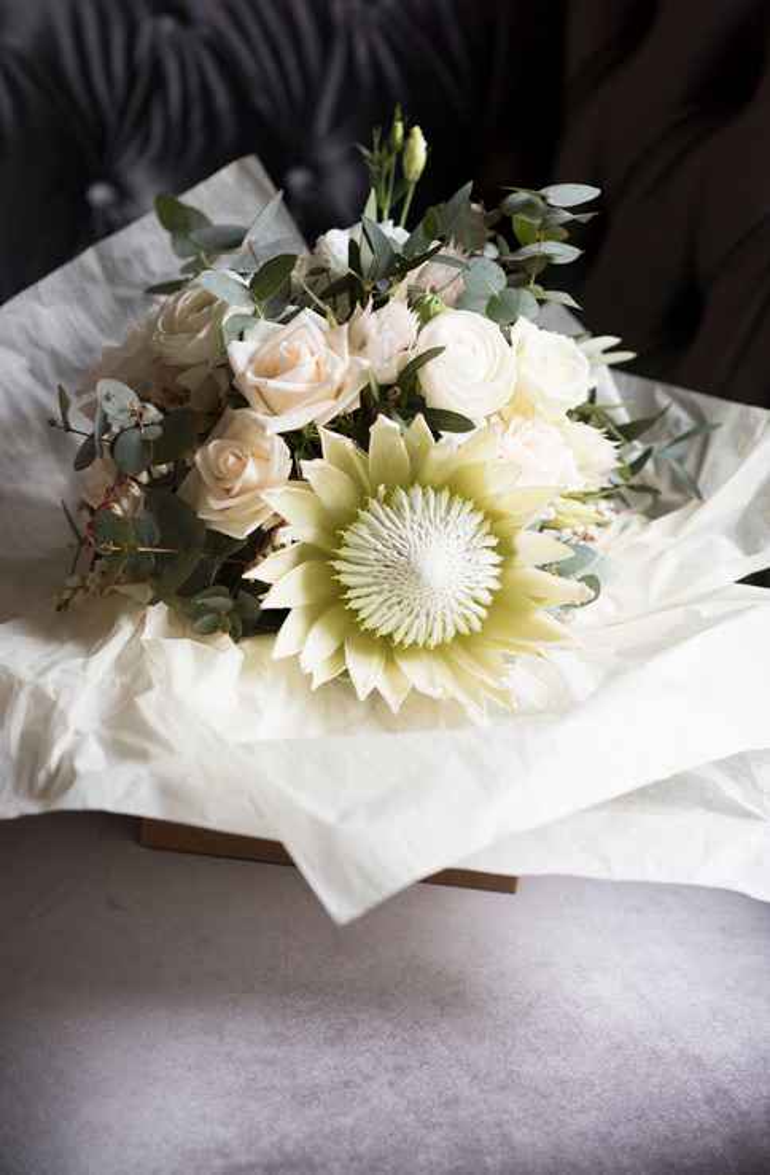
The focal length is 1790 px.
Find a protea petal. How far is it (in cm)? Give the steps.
Pixel: (303, 586)
Opposite edges: (263, 602), (331, 575)
Apparent span = sqrt((331 - 263)**2 + (602 - 575)**2) = 73 px
Real span ~ 3.7 cm
Distance from the camera = focal length * real span / apparent span = 1790 * 3.7 / 73 = 90.7 cm
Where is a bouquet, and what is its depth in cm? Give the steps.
Pixel: (365, 441)
Opposite edges: (83, 470), (694, 432)
Apparent span = sqrt((694 - 83)**2 + (470 - 432)**2) = 612 px
Real span ~ 31.7 cm
Distance from the camera = focal length * real span / apparent span = 1790 * 31.7 / 612 = 92.7 cm
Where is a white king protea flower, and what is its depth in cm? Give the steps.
Pixel: (412, 567)
Opposite edges: (266, 497), (581, 602)
Apparent span = sqrt((581 - 266)**2 + (602 - 497)**2) = 332 px
Real span ~ 16.5 cm
Distance from the camera = focal length * real span / apparent span = 1790 * 16.5 / 332 = 89.0 cm
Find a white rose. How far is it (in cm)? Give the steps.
Pixel: (298, 371)
Opposite edges: (231, 366), (366, 376)
Apparent span = sqrt((366 - 231)**2 + (376 - 366)**2) = 135 px
Real span ~ 6.8 cm
Distance from the camera = focal length * real span / apparent span = 1790 * 6.8 / 135 = 90.2 cm
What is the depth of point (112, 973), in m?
0.83
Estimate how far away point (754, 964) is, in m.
0.89
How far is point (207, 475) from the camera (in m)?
0.91
